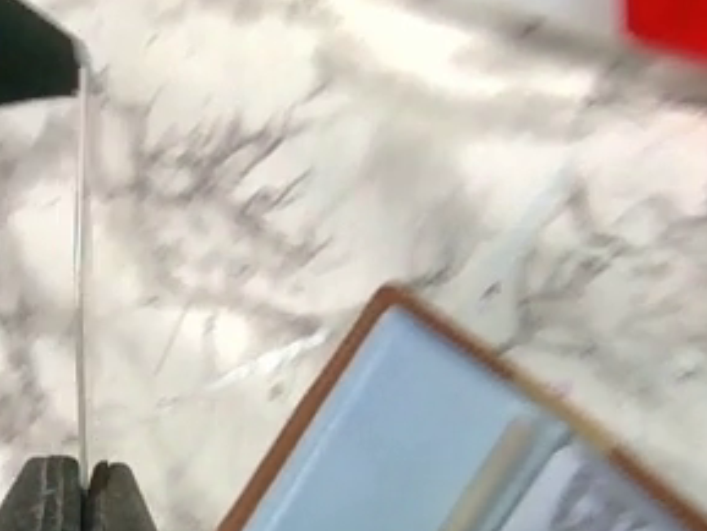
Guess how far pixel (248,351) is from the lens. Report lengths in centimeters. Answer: I'd say 38.1 centimeters.
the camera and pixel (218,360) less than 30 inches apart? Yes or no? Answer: yes
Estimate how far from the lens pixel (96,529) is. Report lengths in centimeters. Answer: Close to 10.8 centimeters.
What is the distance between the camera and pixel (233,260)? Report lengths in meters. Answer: I'd say 0.403 meters.
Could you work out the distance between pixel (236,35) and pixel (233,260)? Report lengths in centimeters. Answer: It comes to 10.4 centimeters.
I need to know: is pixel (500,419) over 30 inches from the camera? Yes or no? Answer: no
